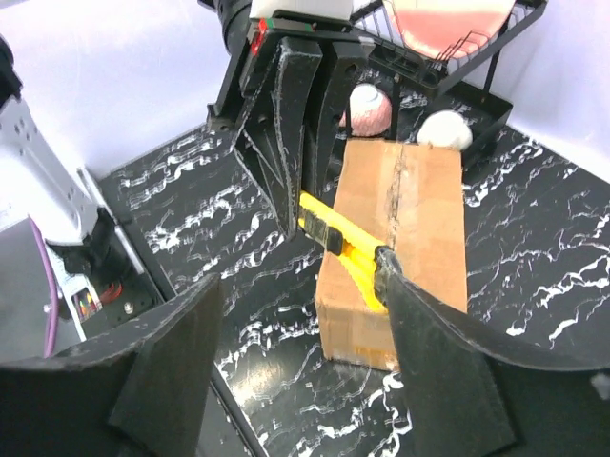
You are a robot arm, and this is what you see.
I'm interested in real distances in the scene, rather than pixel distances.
Please compute the straight-line distance between point <504, 372> and point <37, 193>. Roughly 505 mm in a straight line.
Is point <583, 337> more than 830 mm from where the picture was taken? no
Between point <425, 126> and point <583, 337>, how far is it? It comes to 421 mm.
